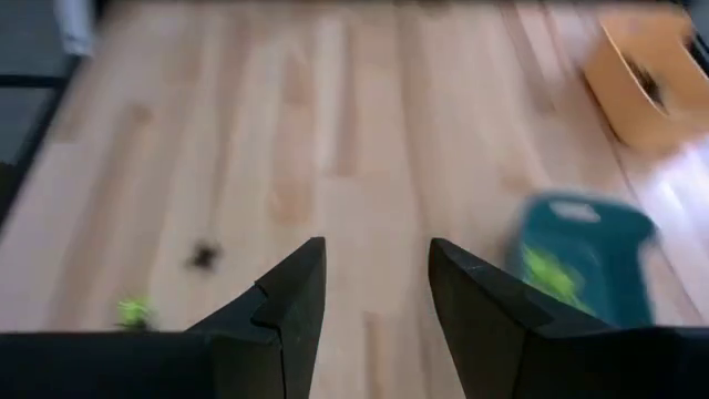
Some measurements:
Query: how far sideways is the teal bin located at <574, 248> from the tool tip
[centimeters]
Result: Close to 18.1 cm right.
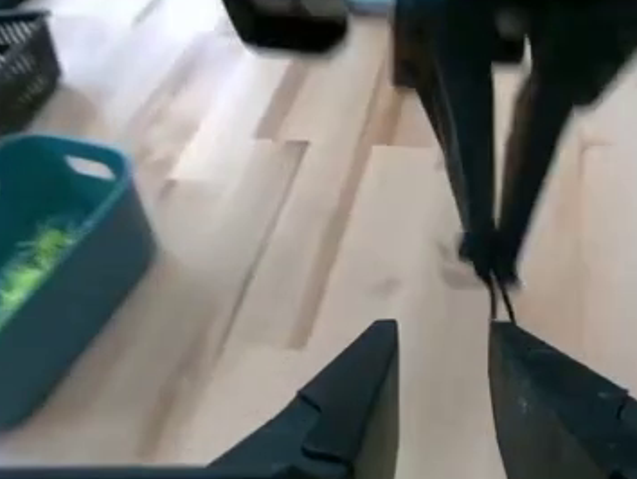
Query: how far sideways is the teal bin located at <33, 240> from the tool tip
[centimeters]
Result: Close to 22.7 cm left.
